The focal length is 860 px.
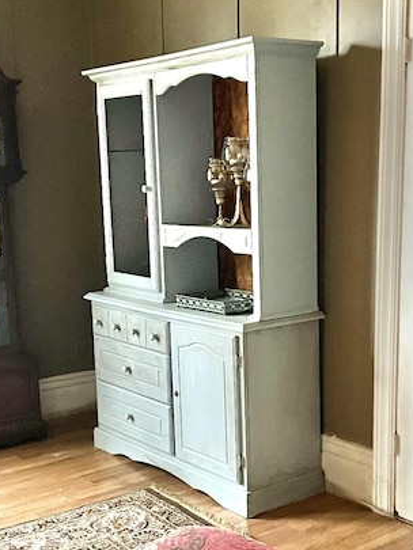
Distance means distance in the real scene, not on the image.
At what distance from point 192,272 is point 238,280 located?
0.73ft

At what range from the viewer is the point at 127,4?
4.42m

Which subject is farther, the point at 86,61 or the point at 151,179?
the point at 86,61

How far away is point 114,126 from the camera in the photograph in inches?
157

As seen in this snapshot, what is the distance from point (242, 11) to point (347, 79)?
2.26ft

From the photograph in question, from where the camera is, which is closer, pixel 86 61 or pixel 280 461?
pixel 280 461

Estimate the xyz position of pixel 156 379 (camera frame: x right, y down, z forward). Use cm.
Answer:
(-22, 46, 373)

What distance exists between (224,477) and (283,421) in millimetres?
324

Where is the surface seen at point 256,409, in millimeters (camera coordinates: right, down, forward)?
(193, 524, 3311)

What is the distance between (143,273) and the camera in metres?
3.93

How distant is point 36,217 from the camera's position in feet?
15.0

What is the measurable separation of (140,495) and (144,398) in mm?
466

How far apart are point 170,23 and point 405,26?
1457 mm

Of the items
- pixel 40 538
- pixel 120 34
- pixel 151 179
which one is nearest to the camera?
pixel 40 538

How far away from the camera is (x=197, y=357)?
3472mm

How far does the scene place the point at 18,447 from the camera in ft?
14.0

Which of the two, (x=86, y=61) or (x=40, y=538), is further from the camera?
(x=86, y=61)

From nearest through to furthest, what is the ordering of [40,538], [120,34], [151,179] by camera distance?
1. [40,538]
2. [151,179]
3. [120,34]

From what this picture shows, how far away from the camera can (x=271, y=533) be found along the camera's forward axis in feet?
10.4

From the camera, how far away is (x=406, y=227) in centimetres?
308

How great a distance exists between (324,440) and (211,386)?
542 millimetres

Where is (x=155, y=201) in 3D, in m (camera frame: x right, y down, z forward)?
(-0.22, -0.31, 3.72)

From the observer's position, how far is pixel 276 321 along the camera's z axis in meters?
3.32
